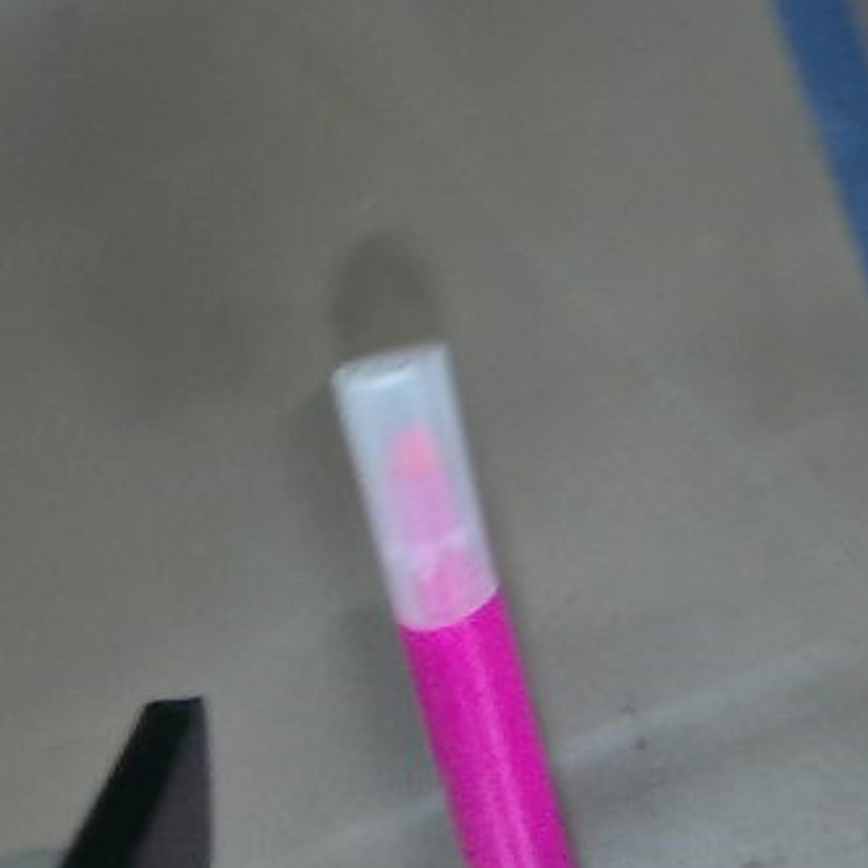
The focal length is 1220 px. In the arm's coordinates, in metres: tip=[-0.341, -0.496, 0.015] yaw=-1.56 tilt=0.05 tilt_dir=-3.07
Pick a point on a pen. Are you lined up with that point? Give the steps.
Pen: pixel (454, 656)
Where the gripper would land: (531, 657)
Gap right in the picture ≈ -0.011 m
Gap up in the picture ≈ 0.004 m
Picture right, in the arm's axes = (cos(yaw), sin(yaw)) = (cos(-1.56), sin(-1.56)) = (0.011, -1.000)
Picture up, in the arm's axes = (-sin(yaw), cos(yaw)) = (1.000, 0.011)
Move = gap right × picture right + gap up × picture up = -0.011 × (0.011, -1.000) + 0.004 × (1.000, 0.011) = (0.004, 0.011) m
New position = tip + move = (-0.341, -0.496) + (0.004, 0.011) = (-0.337, -0.485) m
Distance to move = √(0.004² + 0.011²) = 0.012 m
Lined up (within 0.02 m)? 0.012 < 0.02, so yes
